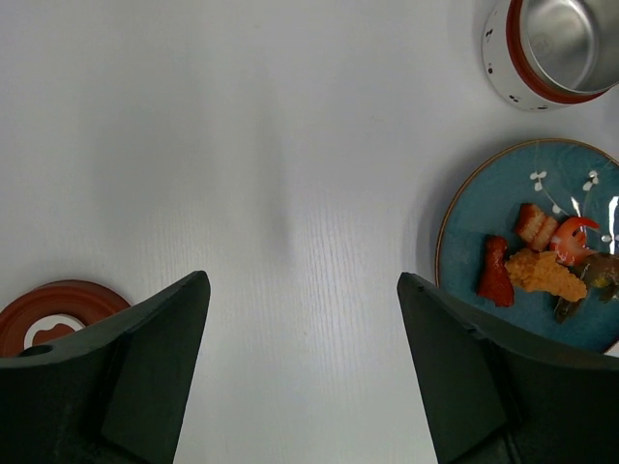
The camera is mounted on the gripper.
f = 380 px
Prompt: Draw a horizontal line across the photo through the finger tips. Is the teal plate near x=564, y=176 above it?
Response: Yes.

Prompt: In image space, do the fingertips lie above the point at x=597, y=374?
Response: Yes.

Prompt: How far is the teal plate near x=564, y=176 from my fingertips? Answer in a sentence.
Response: The straight-line distance between the gripper tips and the teal plate is 12.1 inches.

